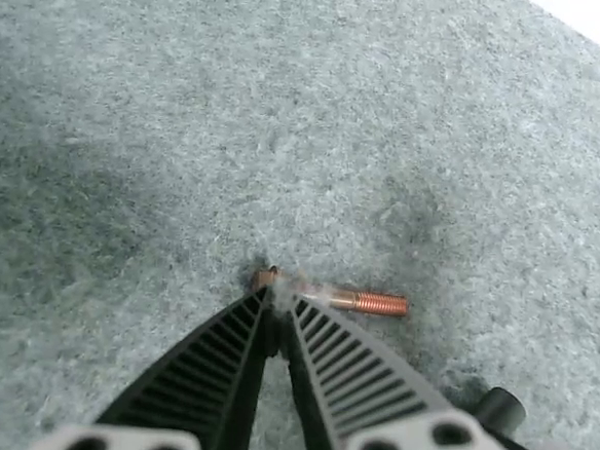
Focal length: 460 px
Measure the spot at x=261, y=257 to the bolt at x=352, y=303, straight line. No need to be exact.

approx. 2 inches

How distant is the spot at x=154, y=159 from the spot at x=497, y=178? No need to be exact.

approx. 7 inches

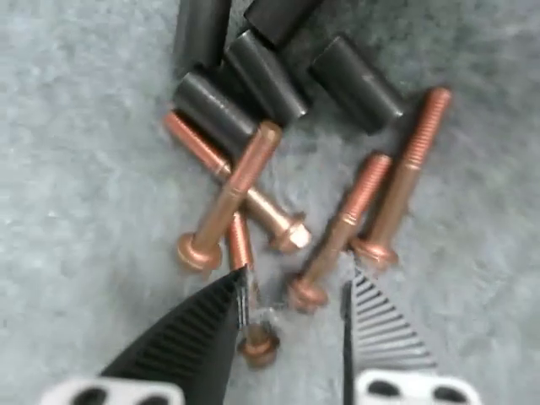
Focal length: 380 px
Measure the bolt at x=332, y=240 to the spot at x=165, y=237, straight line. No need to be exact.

approx. 3 inches

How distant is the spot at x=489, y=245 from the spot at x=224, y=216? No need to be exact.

approx. 4 inches

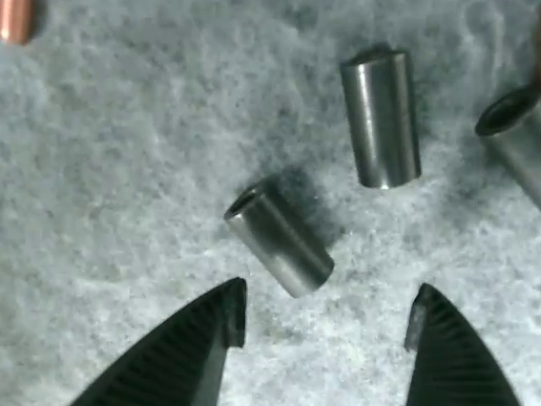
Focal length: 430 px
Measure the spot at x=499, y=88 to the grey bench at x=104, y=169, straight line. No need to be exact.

approx. 5 inches

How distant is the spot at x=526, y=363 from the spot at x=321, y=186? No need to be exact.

approx. 4 inches

